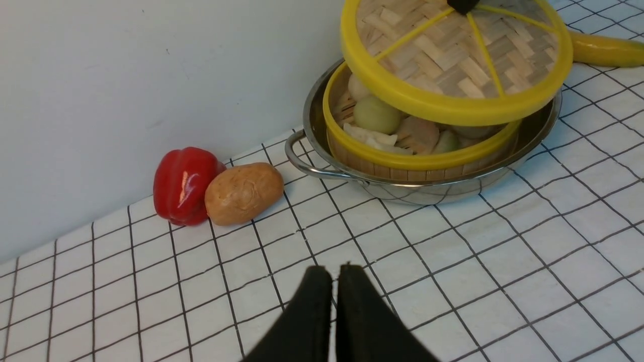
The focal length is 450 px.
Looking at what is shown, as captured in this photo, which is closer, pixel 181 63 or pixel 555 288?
pixel 555 288

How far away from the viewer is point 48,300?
50.5 centimetres

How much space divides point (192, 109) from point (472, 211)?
34.6 centimetres

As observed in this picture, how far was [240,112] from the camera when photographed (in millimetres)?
582

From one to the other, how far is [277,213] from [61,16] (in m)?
0.290

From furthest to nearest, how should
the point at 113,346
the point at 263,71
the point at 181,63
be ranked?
the point at 263,71 → the point at 181,63 → the point at 113,346

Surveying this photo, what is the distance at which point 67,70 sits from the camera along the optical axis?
466 mm

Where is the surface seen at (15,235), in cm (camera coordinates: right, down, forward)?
(-37.5, 5.9, 55.3)

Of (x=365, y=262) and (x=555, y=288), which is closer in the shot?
(x=555, y=288)

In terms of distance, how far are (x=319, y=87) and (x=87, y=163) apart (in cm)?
28.8

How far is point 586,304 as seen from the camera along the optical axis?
386mm

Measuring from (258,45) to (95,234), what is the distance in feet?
0.999

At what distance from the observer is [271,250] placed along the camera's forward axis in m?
0.488

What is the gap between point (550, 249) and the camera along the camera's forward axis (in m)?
0.427

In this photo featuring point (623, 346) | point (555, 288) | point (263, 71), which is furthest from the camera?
point (263, 71)

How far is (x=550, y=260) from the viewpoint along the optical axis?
1.377 feet

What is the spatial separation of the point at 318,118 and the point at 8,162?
34.4 cm

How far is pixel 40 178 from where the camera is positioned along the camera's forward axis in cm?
52.3

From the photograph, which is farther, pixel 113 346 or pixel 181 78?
pixel 181 78

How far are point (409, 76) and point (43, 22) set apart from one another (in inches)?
13.68

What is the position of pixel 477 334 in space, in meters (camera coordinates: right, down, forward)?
(0.130, 0.125, 0.386)

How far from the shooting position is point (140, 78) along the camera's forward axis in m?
0.503

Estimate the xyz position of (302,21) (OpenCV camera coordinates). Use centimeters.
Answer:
(-2.6, -19.7, 54.3)
